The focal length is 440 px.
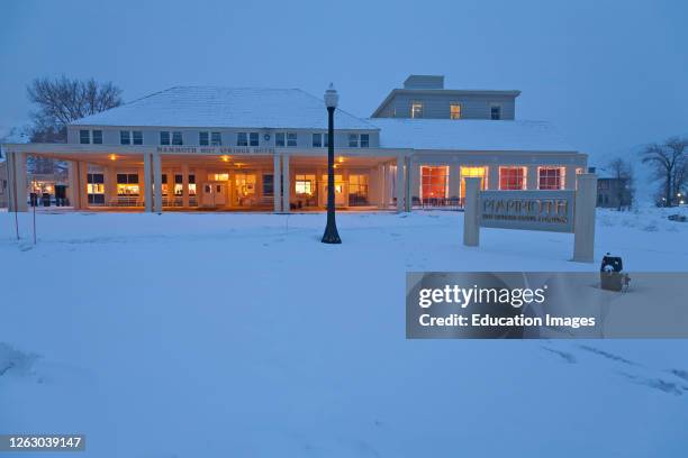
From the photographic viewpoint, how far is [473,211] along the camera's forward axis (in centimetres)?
1191

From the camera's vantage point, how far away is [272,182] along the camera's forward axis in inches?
1305

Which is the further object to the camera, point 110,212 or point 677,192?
point 677,192

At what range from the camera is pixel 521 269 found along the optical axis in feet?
27.2

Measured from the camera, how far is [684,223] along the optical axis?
21062 millimetres

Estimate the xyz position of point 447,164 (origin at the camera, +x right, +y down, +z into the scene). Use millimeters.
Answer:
(8034, -4994, 33719)

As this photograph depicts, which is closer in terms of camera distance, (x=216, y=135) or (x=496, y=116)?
(x=216, y=135)

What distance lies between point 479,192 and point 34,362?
34.4 ft

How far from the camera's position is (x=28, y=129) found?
5106 centimetres

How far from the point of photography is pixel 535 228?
10352mm

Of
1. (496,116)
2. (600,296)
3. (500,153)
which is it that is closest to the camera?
(600,296)

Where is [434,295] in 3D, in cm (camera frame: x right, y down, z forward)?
(134, 99, 648)

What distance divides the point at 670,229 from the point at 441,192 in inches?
695

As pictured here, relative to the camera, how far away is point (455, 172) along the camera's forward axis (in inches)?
1331

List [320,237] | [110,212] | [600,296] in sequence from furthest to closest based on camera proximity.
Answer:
[110,212] > [320,237] > [600,296]

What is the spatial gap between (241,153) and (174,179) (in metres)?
10.6

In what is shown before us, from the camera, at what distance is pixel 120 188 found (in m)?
33.2

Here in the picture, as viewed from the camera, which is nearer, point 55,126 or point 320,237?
point 320,237

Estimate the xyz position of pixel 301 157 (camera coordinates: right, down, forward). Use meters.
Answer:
(-2.62, -4.44, 27.16)

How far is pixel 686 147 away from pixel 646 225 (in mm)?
51847

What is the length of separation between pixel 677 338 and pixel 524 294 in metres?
1.90

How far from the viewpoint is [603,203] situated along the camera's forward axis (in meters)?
63.7

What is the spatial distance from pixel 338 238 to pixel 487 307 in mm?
6682
